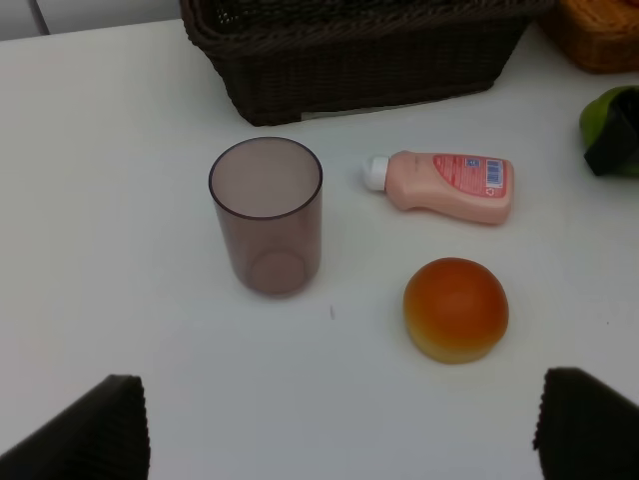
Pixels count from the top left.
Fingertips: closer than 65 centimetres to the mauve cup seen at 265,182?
Yes
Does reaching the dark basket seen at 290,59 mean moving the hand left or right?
Left
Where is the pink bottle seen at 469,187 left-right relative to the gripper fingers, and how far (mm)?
105 millimetres to the right
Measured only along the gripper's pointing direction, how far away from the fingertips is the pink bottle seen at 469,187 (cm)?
32.5 centimetres
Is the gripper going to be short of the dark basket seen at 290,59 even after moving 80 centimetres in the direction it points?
No
